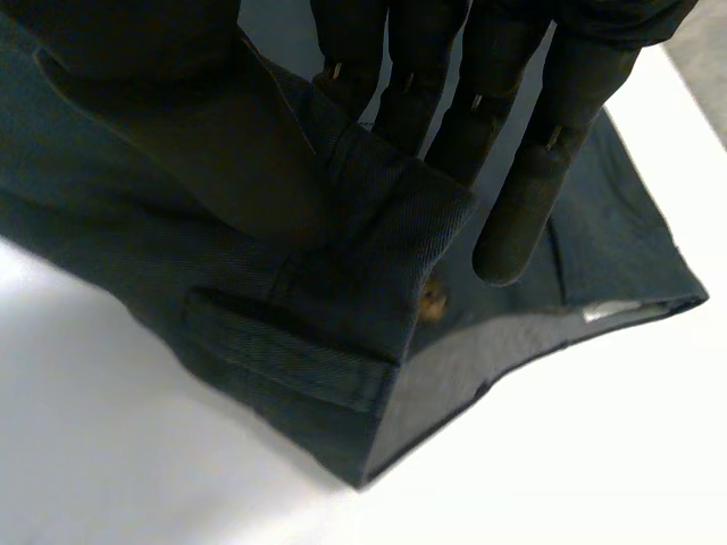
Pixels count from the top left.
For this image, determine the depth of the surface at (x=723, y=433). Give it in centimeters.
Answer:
About 27.6 centimeters
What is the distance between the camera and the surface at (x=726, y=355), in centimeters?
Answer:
About 31.0 centimeters
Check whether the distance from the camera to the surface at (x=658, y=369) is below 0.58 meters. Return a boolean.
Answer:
True
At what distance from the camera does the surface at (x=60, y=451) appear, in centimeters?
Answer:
About 15.0 centimeters
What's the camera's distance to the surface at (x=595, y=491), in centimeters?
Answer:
About 21.4 centimeters
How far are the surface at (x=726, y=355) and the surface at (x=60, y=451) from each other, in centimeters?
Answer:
About 39.2 centimeters
